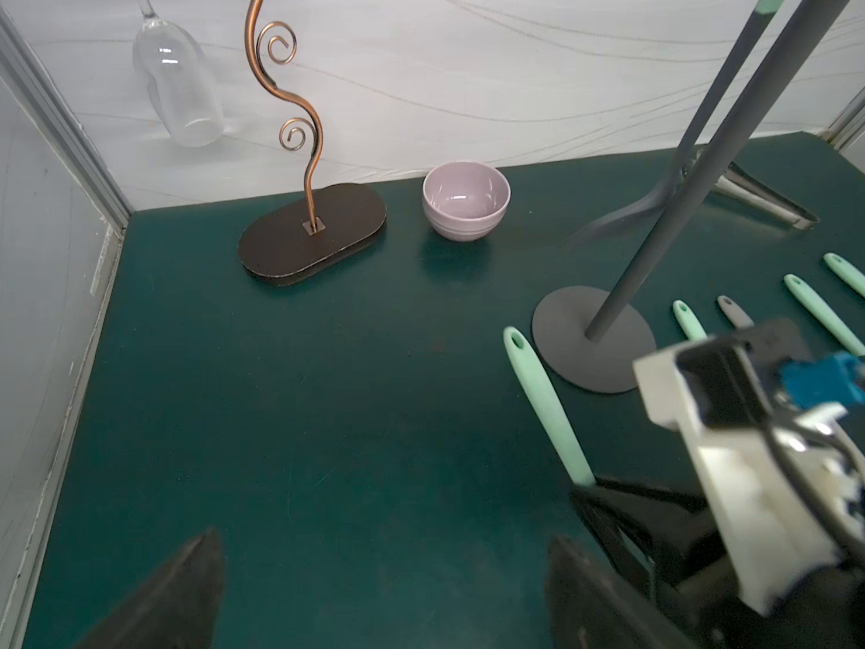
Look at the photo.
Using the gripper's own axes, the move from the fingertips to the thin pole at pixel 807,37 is 23 centimetres right, 13 centimetres up and 20 centimetres forward.
